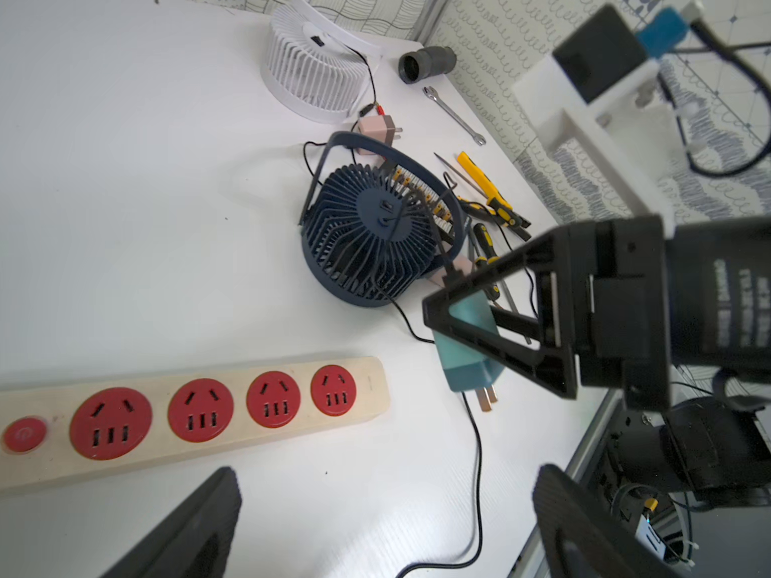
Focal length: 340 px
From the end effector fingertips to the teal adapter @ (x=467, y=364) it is 5in.
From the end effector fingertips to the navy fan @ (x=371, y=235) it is 9in.
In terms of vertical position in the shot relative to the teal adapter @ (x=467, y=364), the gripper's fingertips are further down.
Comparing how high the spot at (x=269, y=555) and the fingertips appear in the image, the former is lower.
